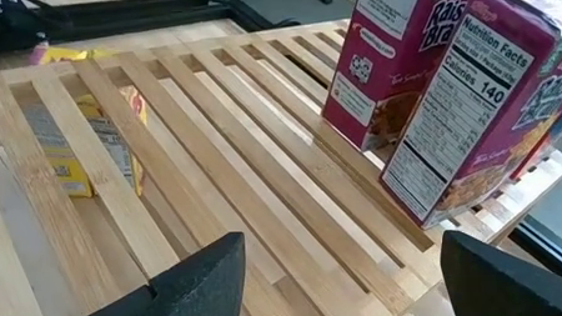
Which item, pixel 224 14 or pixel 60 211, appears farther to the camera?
pixel 224 14

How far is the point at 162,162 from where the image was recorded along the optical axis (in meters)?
0.229

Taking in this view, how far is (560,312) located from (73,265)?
0.177 m

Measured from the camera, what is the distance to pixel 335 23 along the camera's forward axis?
0.413m

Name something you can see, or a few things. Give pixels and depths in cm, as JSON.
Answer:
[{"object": "slats", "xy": [78, 140], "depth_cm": 23.1}, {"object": "pink boxes", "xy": [466, 65], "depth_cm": 17.5}]

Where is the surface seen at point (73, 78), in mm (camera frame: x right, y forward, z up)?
(-134, 272, 51)

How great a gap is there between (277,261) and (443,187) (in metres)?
0.092

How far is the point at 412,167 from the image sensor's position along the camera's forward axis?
0.712 feet

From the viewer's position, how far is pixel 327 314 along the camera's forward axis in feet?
0.577

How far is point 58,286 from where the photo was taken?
0.547ft

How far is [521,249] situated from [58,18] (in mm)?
703

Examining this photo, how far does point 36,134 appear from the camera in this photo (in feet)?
0.763

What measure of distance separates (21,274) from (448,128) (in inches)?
7.77

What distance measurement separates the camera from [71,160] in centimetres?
22.2

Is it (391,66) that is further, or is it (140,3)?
(140,3)

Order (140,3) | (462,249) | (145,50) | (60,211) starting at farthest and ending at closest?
(140,3) > (145,50) > (60,211) > (462,249)

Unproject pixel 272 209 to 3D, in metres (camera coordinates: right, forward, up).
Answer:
(-0.004, 0.219, -0.028)

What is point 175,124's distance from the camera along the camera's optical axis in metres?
0.255
